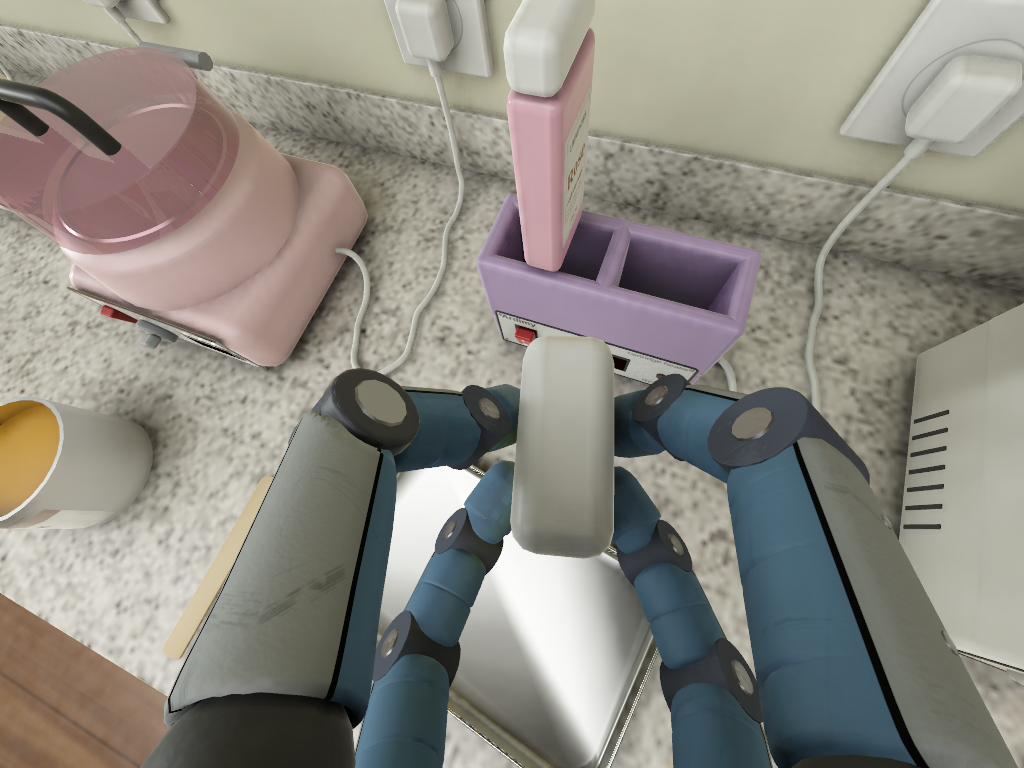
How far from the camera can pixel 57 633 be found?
46.39 inches

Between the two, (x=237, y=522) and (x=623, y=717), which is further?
(x=237, y=522)

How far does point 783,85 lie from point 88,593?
668 millimetres

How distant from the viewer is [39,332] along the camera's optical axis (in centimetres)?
44.5

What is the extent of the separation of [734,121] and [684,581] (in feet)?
1.137

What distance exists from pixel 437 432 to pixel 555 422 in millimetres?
25

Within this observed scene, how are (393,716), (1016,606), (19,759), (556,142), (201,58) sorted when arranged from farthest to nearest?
(19,759) → (201,58) → (1016,606) → (556,142) → (393,716)

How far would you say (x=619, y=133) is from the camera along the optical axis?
0.357 metres

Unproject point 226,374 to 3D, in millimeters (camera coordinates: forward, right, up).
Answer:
(404, -281, 9)

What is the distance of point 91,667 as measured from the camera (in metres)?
1.139

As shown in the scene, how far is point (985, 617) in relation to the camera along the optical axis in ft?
0.715

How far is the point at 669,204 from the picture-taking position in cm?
39.9

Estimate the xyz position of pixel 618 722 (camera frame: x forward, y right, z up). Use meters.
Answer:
(0.275, 0.071, -0.227)

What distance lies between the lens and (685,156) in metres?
0.348

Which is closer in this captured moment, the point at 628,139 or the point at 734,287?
the point at 734,287

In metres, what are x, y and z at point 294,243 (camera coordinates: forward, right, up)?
(0.361, -0.191, 0.123)

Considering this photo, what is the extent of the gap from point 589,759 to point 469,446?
0.990 feet

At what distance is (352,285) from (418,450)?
388mm

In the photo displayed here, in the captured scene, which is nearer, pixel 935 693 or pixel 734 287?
pixel 935 693

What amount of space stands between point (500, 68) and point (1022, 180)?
1.262 ft

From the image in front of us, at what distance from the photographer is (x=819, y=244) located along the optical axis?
379 mm

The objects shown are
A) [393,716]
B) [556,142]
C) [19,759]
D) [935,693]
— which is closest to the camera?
[935,693]

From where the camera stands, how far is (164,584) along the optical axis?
343 mm
